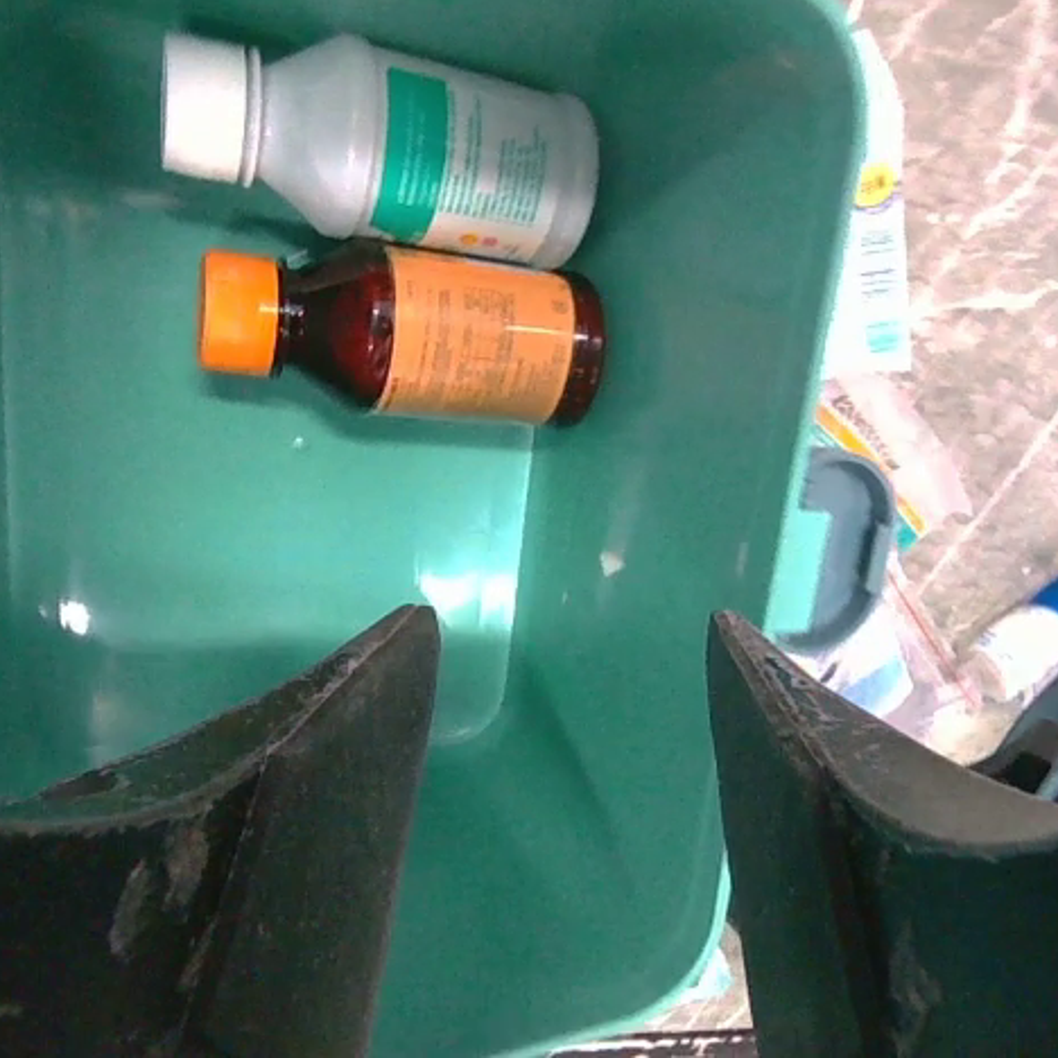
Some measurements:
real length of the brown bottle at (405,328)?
I'd put the brown bottle at (405,328) at 10.0cm.
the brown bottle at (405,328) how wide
Somewhere near 4.0cm.
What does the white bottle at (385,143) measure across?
Approximately 4.0cm.
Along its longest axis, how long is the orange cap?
Best guess, 2.7cm.
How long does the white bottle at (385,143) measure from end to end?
I make the white bottle at (385,143) about 9.9cm.
